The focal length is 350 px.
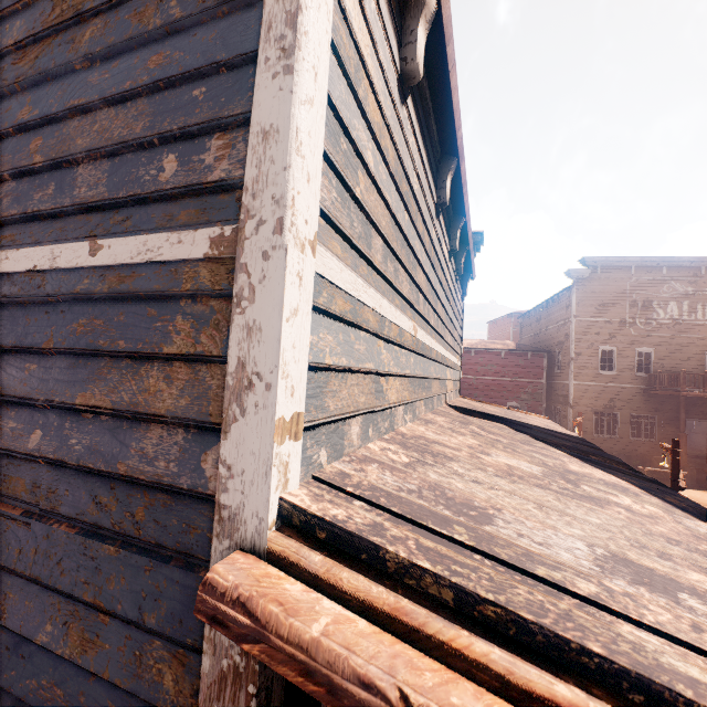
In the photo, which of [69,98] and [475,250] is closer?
[69,98]

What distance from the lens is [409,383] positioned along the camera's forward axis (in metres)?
2.91

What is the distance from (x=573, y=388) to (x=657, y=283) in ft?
26.5

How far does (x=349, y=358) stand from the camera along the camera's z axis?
1.59 metres

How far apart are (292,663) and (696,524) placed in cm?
269

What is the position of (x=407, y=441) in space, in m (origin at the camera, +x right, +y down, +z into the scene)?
(0.34, 0.55, 2.22)

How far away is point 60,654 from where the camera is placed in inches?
49.2

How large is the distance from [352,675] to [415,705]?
0.43 feet

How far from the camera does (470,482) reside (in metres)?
1.73

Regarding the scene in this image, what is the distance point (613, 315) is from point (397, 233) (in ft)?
82.7

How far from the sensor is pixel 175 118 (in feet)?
4.12

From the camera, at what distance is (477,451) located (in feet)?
8.46

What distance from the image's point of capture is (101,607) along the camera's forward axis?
122 centimetres

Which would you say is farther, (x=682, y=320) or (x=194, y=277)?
(x=682, y=320)

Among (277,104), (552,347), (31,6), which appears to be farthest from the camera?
(552,347)

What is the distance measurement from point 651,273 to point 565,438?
2288cm

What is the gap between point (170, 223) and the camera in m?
1.22

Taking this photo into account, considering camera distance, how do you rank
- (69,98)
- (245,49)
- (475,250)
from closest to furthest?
1. (245,49)
2. (69,98)
3. (475,250)

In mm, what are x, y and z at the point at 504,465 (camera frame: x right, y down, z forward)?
(985, 732, 2309)

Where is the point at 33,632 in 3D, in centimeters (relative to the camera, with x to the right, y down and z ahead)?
(-118, 103, 131)

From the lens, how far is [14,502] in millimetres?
1434

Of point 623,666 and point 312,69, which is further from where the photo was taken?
point 312,69

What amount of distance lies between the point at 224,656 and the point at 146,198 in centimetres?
150
